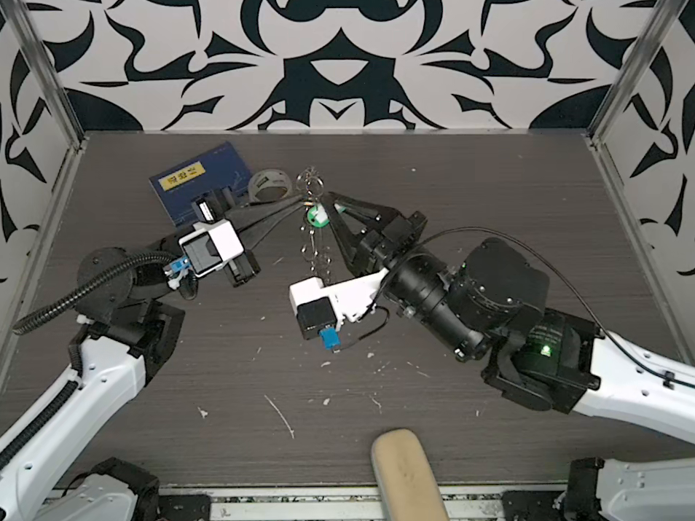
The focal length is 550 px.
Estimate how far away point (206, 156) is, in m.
1.175
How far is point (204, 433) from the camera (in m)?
0.844
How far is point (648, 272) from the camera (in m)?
1.050
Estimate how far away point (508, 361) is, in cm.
46.9
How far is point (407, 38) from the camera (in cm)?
109.4
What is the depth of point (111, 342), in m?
0.553
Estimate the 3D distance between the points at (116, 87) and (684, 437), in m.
1.107
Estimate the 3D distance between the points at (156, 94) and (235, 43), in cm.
22.3
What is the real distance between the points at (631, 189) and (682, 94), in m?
0.256
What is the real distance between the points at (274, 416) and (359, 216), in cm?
44.5
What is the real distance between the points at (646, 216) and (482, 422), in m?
0.580
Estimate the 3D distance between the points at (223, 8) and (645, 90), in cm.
86.0
